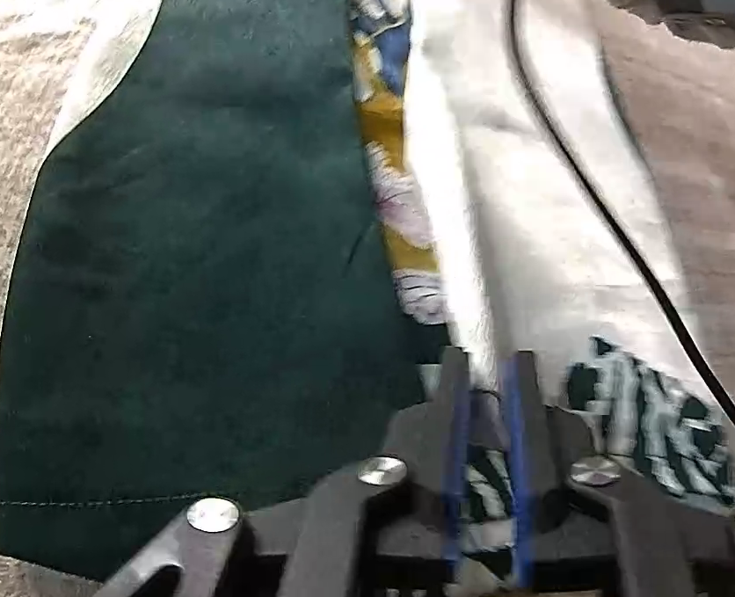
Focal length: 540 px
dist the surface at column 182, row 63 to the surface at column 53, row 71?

about 5.6 centimetres

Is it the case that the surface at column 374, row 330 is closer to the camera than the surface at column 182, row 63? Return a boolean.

true

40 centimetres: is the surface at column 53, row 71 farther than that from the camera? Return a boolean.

false

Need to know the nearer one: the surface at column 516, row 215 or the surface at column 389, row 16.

the surface at column 516, row 215

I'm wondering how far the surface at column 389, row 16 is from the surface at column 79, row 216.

about 16.0 centimetres

